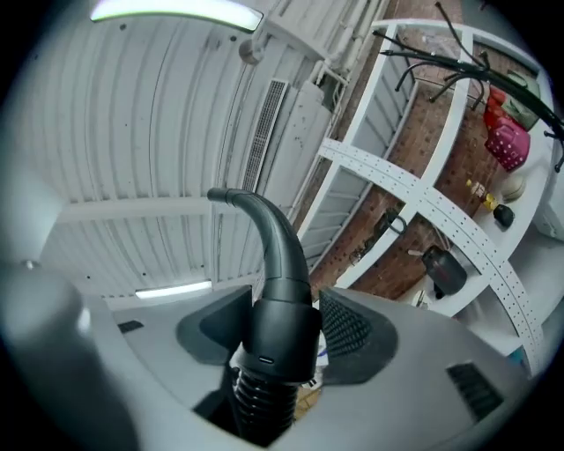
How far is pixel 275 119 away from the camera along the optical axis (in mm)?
1040

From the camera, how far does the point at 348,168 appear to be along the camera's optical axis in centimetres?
61.9

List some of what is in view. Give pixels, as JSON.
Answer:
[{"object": "curved nozzle", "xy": [275, 233]}]

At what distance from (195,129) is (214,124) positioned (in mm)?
195

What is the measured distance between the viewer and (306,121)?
1.13 meters

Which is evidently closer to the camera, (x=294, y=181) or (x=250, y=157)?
(x=250, y=157)

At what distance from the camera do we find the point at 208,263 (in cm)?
218.0

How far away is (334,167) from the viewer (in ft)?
2.23

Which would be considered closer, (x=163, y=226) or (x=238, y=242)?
(x=163, y=226)

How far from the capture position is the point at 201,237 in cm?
178.7

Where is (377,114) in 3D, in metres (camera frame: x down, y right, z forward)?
(-0.656, 0.595, 0.590)

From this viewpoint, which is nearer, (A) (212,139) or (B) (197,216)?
(A) (212,139)

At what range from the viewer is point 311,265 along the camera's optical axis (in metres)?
1.63

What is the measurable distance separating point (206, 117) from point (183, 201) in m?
0.90

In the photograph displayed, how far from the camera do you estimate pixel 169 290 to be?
1.50m

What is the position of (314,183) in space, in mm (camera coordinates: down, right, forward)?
(-477, 420, 1662)

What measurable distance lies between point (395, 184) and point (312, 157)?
1176 millimetres

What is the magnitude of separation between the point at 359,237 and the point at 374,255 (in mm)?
759
